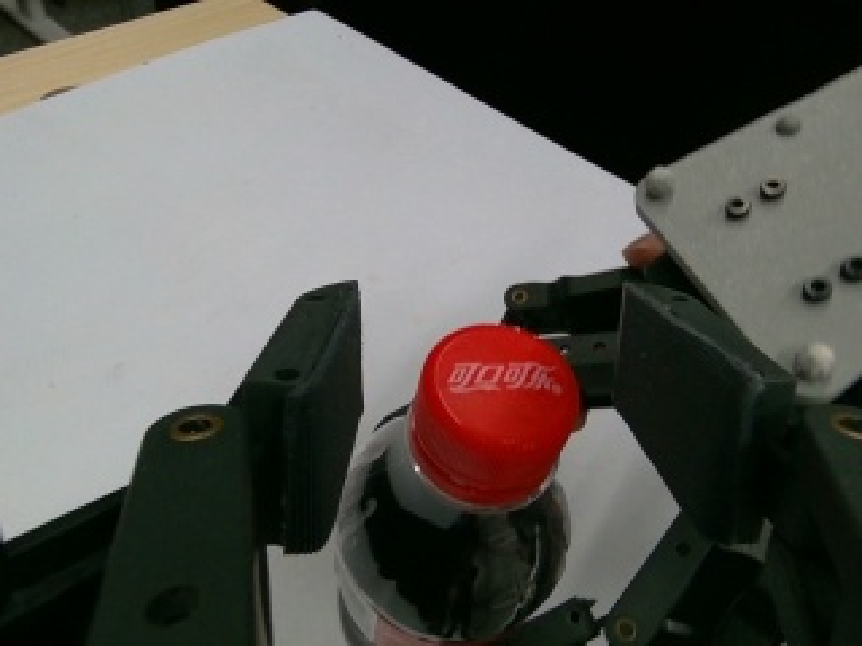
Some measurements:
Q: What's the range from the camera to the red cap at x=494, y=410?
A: Approx. 10.2cm.
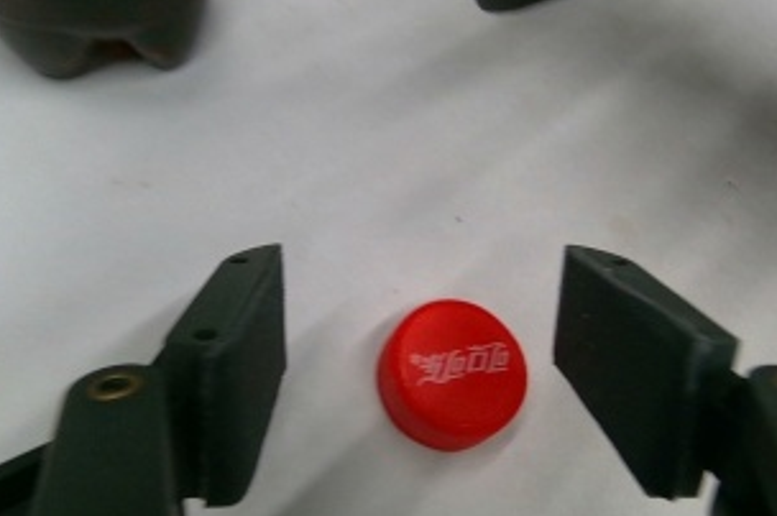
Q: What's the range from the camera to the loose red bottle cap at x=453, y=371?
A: Approx. 11.2cm.
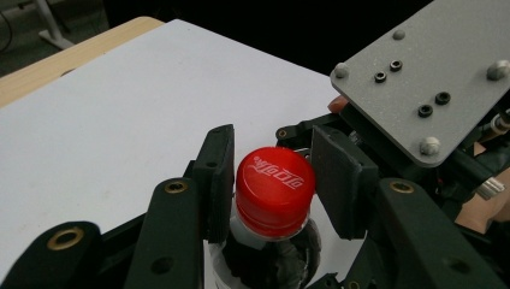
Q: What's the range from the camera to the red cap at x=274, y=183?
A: Approx. 9.6cm.
